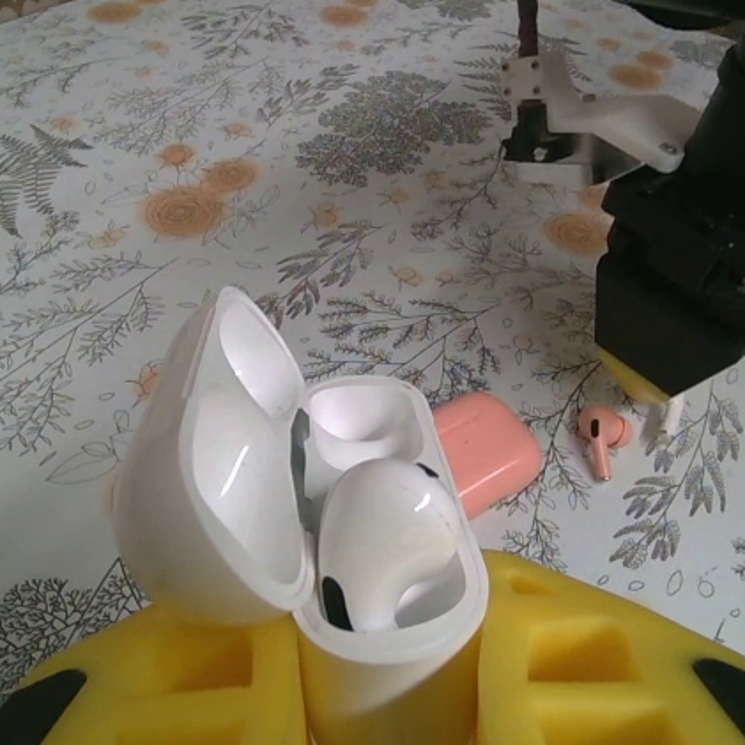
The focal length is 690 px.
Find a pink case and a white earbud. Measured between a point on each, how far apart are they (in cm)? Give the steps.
Pink case: at (494, 450), depth ≈ 26.1 cm
White earbud: at (391, 519), depth ≈ 7.0 cm
Offset across the image ≈ 5.0 cm
Depth offset = 26.1 - 7.0 = 19.1 cm
Straight-line distance = √(offset across the image² + depth offset²) = √(5.0² + 19.1²) = 19.7 cm
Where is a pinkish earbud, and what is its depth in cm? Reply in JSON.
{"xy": [604, 427], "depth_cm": 28.0}
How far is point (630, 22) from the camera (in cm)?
60.5
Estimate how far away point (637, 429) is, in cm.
29.8
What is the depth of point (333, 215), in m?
0.385
